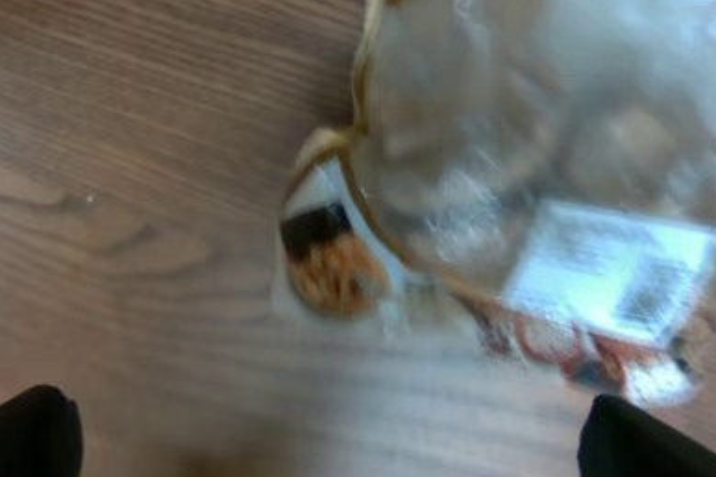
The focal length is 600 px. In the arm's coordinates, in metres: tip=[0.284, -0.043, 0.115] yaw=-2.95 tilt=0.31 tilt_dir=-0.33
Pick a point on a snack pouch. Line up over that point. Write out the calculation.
Snack pouch: pixel (583, 80)
Where the gripper would land: (402, 241)
Error right in the image ≈ 0.048 m
Error up in the image ≈ 0.046 m
Image right, in the arm's axes = (cos(yaw), sin(yaw)) = (cos(-2.95), sin(-2.95)) = (-0.982, -0.190)
Image up, in the arm's axes = (-sin(yaw), cos(yaw)) = (0.190, -0.982)
Move = error right × image right + error up × image up = 0.048 × (-0.982, -0.190) + 0.046 × (0.190, -0.982) = (-0.038, -0.054) m
Goal = tip + move = (0.284, -0.043) + (-0.038, -0.054) = (0.246, -0.097) m
Length of the move = √((-0.038)² + (-0.054)²) = 0.066 m
Lined up before the move (within 0.02 m)? 0.066 ≥ 0.02, so no
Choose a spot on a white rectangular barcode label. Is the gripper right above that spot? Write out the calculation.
White rectangular barcode label: pixel (620, 274)
Where the gripper would land: (402, 241)
Error right in the image ≈ 0.060 m
Error up in the image ≈ -0.002 m
Image right, in the arm's axes = (cos(yaw), sin(yaw)) = (cos(-2.95), sin(-2.95)) = (-0.982, -0.190)
Image up, in the arm's axes = (-sin(yaw), cos(yaw)) = (0.190, -0.982)
Move = error right × image right + error up × image up = 0.060 × (-0.982, -0.190) + (-0.002) × (0.190, -0.982) = (-0.059, -0.009) m
Goal = tip + move = (0.284, -0.043) + (-0.059, -0.009) = (0.225, -0.052) m
Length of the move = √((-0.059)² + (-0.009)²) = 0.060 m
Lined up (within 0.02 m)? 0.060 ≥ 0.02, so no
